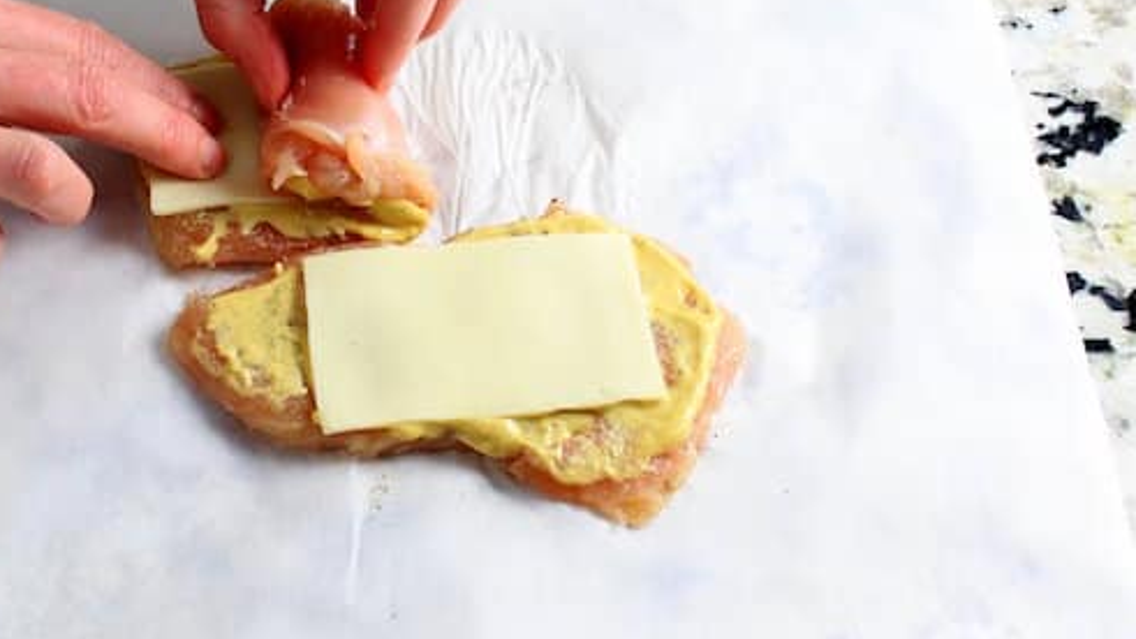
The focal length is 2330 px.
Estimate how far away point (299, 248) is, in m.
0.692
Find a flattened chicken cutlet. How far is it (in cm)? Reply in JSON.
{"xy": [535, 447], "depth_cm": 65.0}
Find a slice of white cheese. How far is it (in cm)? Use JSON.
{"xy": [477, 329], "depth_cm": 66.4}
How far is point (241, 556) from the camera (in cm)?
64.3
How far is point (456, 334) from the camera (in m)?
0.664
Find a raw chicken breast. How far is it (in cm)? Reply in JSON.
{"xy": [334, 114], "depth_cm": 67.9}
